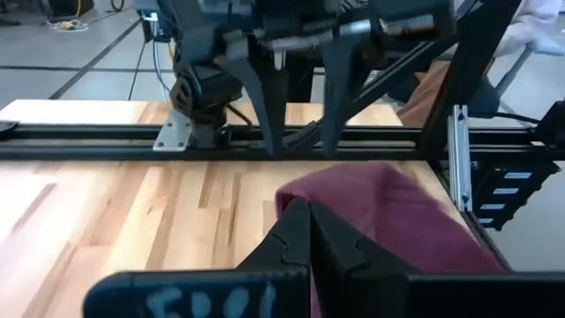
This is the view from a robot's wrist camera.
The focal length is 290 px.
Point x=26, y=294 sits 11.4 inches from the camera.
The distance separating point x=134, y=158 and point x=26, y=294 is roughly 8.3 inches.
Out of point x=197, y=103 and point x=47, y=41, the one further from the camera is point x=47, y=41.
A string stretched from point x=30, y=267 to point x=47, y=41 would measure 135.7 inches.
